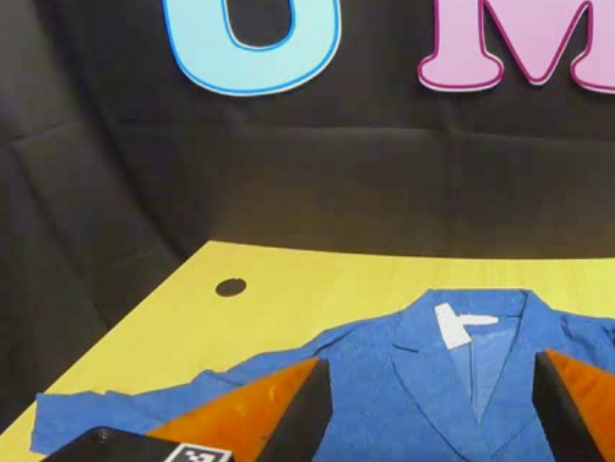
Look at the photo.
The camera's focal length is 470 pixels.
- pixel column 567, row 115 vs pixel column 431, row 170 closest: pixel column 567, row 115
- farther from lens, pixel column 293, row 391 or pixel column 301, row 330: pixel column 301, row 330
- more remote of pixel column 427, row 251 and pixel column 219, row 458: pixel column 427, row 251
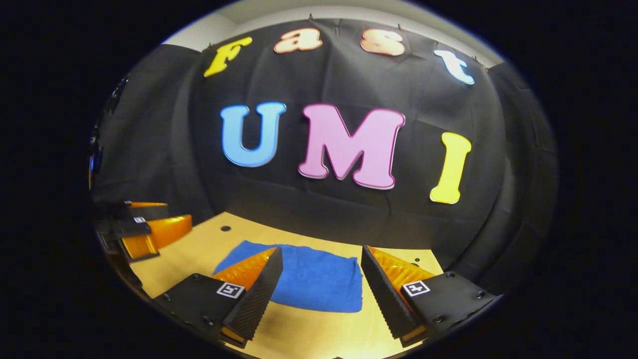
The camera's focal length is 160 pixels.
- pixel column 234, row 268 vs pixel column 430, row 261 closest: pixel column 234, row 268
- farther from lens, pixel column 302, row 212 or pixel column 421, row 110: pixel column 302, row 212
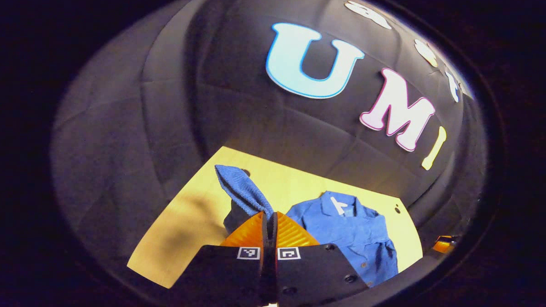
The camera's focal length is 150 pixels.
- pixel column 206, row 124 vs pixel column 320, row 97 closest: pixel column 320, row 97
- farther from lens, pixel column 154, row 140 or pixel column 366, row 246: pixel column 154, row 140
